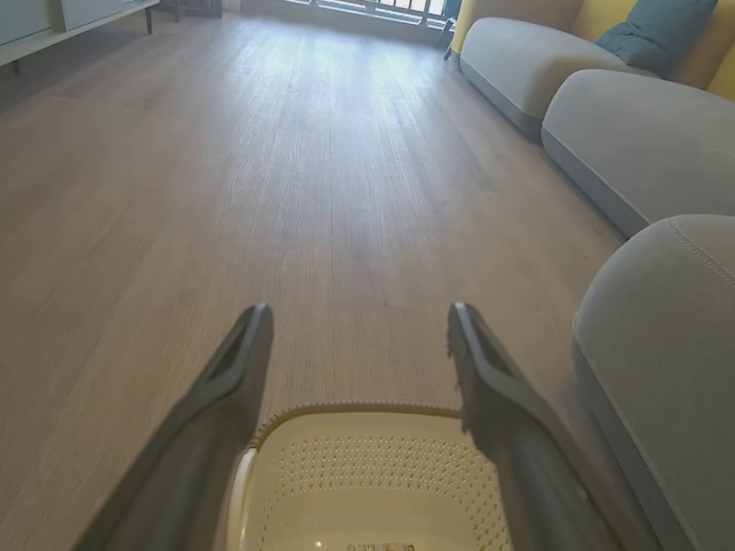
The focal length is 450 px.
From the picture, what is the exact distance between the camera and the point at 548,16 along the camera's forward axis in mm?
2480

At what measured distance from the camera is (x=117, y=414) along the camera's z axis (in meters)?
0.612

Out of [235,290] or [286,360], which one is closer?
[286,360]

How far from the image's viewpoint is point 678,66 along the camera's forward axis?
5.419ft

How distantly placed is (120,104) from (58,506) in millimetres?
1337

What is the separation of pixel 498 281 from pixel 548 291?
11.8 centimetres

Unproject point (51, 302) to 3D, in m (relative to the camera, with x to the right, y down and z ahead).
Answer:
(-0.524, 0.044, 0.749)

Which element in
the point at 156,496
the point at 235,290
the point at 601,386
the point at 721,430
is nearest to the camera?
the point at 156,496

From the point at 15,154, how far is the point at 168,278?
2.159ft

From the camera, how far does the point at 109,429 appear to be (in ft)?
1.948

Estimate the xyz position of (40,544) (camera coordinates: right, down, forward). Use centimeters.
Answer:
(-34.9, 28.7, 47.7)

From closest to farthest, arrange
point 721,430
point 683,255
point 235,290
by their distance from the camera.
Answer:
1. point 721,430
2. point 683,255
3. point 235,290

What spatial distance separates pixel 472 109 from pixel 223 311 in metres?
1.717

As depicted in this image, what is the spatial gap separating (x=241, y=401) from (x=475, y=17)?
3.004 metres

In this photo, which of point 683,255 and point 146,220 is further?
point 146,220

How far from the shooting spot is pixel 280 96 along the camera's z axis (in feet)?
5.861

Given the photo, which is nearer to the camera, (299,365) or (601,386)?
(601,386)

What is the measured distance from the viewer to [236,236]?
0.974 meters

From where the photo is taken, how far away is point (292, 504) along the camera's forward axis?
52.7 centimetres

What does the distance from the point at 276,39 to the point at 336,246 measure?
2129 millimetres

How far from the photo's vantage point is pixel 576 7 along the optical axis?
243.5 centimetres

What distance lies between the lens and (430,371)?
0.759 metres

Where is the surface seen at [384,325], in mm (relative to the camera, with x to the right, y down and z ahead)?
(31, 91, 831)
